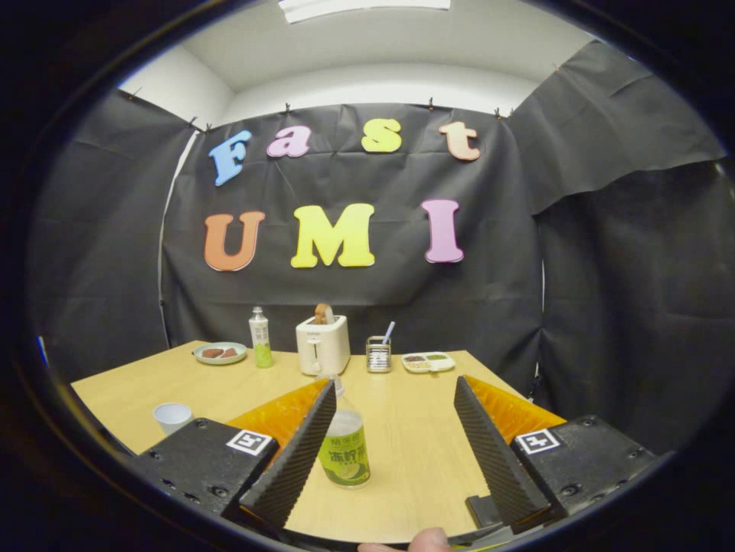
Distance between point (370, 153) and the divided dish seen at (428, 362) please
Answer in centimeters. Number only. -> 99.3
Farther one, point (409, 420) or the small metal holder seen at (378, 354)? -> small metal holder seen at (378, 354)
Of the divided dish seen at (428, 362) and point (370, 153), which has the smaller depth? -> divided dish seen at (428, 362)
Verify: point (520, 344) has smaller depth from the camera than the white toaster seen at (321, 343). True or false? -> false
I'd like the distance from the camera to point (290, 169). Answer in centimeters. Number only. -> 99.8
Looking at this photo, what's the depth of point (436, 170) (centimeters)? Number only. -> 95.4
